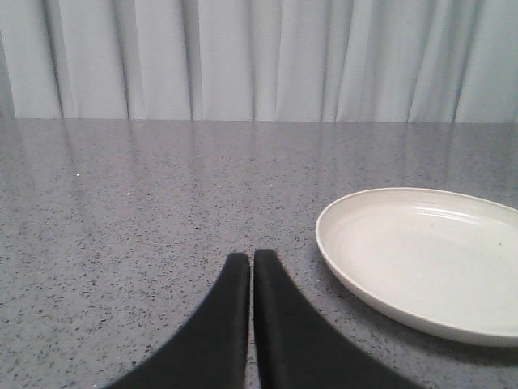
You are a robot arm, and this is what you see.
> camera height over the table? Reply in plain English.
The camera is at 19.1 centimetres.
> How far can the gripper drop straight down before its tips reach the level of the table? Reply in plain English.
The drop is 11.8 centimetres.
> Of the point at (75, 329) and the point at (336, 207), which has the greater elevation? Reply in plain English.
The point at (336, 207) is higher.
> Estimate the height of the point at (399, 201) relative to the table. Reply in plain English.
Its height is 1.9 centimetres.
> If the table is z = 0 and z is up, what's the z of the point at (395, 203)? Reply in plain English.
Its height is 1.7 centimetres.
